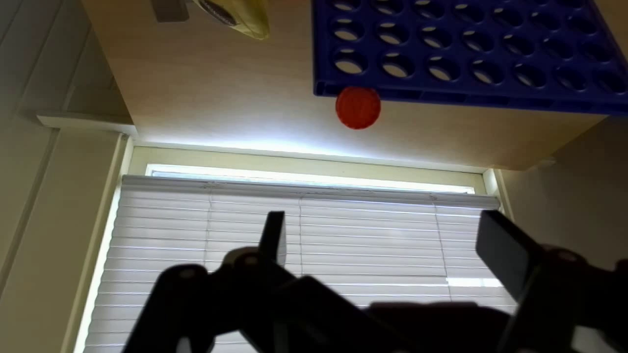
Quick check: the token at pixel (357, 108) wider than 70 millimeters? Nope
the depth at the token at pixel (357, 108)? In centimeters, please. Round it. 24
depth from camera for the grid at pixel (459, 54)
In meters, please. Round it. 0.27
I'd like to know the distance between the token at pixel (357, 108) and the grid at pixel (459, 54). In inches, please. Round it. 4
